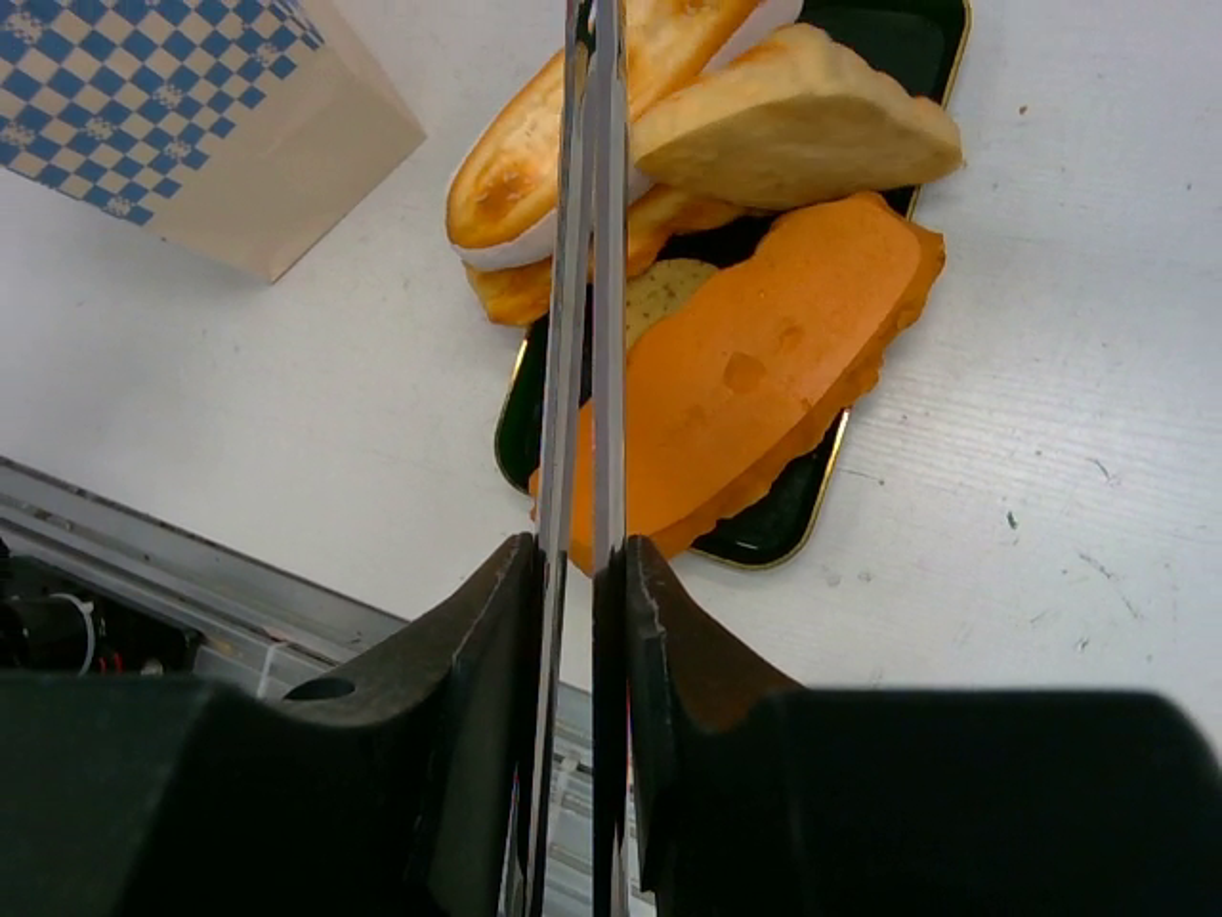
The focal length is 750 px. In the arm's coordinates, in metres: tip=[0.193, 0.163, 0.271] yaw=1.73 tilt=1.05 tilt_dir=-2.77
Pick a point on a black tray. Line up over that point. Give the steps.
Black tray: pixel (913, 39)
Spot straight below the gripper: (763, 559)
Error right in the picture ≈ 0.080 m
Error up in the picture ≈ 0.272 m
Picture right, in the arm's axes = (cos(yaw), sin(yaw)) = (cos(1.73), sin(1.73)) = (-0.159, 0.987)
Picture up, in the arm's axes = (-sin(yaw), cos(yaw)) = (-0.987, -0.159)
Move = error right × picture right + error up × picture up = 0.080 × (-0.159, 0.987) + 0.272 × (-0.987, -0.159) = (-0.281, 0.036) m
Target = tip + move = (0.193, 0.163) + (-0.281, 0.036) = (-0.088, 0.199) m
Distance to move = √((-0.281)² + 0.036²) = 0.283 m
Lined up already (within 0.02 m)? 0.283 ≥ 0.02, so no
